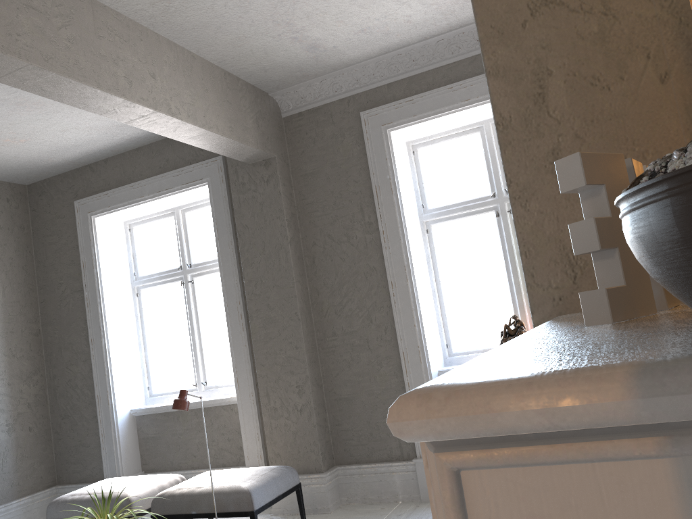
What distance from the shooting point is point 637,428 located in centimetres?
23

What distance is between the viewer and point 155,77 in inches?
142

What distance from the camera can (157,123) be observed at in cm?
373

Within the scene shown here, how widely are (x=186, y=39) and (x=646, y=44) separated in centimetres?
355

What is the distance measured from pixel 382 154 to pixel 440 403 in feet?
14.6

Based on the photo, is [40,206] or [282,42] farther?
[40,206]

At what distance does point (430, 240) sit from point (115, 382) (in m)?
3.25

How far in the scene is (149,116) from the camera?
11.8 feet

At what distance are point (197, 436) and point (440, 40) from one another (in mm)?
3986

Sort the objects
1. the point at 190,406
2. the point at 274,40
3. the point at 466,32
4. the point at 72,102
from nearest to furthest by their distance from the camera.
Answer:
the point at 72,102
the point at 274,40
the point at 466,32
the point at 190,406

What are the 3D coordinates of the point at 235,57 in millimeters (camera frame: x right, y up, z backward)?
(-947, 1405, -4156)

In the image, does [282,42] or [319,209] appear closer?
[282,42]

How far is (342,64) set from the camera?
4545mm

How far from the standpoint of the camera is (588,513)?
23 cm

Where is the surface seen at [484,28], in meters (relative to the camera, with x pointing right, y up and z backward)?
(0.17, 0.35, -0.92)

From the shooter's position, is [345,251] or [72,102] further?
[345,251]

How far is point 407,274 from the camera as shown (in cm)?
449

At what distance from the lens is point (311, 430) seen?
455 centimetres

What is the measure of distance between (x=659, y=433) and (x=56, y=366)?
21.6ft

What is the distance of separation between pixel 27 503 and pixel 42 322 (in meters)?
1.69

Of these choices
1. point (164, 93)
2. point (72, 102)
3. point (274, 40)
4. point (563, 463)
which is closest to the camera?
point (563, 463)

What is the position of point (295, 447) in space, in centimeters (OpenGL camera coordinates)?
(-59, -145, -460)

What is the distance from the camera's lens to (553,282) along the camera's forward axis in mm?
861
